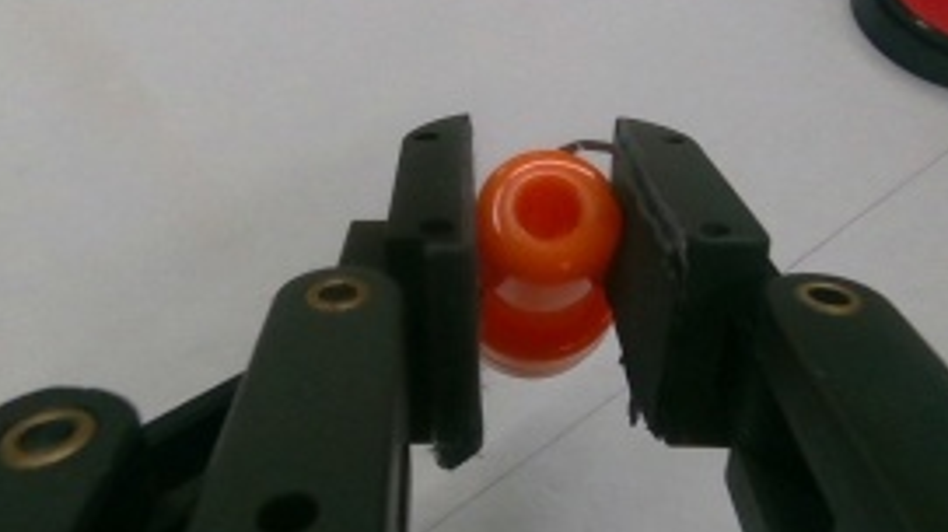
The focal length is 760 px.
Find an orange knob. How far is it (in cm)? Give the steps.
Position in the image: (547, 218)
Opposite edges: (549, 152), (549, 372)
Size in pixels = 372 - 152 = 220 px
True size ≈ 3.3 cm
Distance = focal length * true size / size in pixels = 760 * 3.3 / 220 = 11.4 cm
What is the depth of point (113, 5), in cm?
23.6
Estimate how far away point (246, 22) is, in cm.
23.4
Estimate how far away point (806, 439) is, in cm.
6.8
